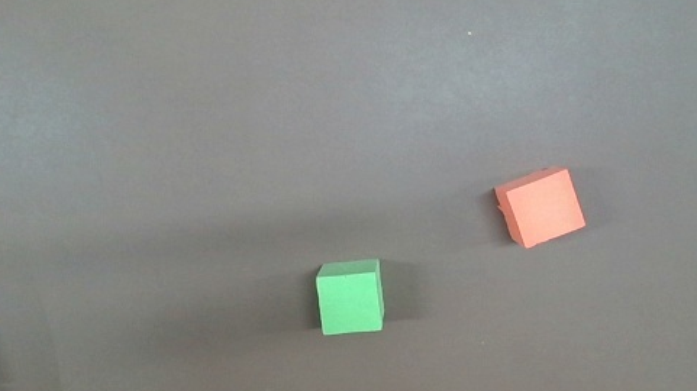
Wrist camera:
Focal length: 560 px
**Question:** Along the viewing direction, how far away is the orange block at pixel x=541, y=207? Reply in plain English.
**Answer:** Its depth is about 53.1 centimeters.

**Question:** From the camera, how far is the green cube at pixel x=348, y=297? Reply in plain English.
**Answer:** It's roughly 55.0 centimeters from the lens.

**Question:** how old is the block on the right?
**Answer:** Can't tell from the photo.

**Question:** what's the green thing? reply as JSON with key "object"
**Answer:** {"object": "cube"}

**Question:** will need to grip the green cube at pixel x=348, y=297, how wide is it
Reply in plain English.
**Answer:** Roughly 6.4 centimeters.

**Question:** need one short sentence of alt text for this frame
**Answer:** A green cube and an orange-red cube sit apart on a plain grey surface.

